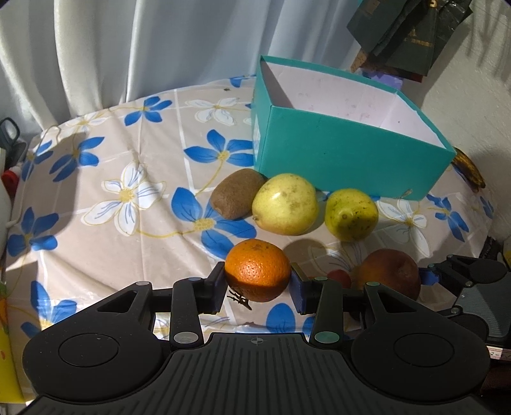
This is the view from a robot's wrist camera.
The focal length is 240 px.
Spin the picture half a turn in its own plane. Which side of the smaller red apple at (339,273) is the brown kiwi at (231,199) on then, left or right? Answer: right
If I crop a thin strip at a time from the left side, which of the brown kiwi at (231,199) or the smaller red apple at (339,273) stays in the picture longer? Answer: the smaller red apple
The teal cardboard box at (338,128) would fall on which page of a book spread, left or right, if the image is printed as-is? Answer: right
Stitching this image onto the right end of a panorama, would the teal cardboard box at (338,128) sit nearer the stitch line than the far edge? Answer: no
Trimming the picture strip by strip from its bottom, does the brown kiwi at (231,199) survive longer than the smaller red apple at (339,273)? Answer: yes
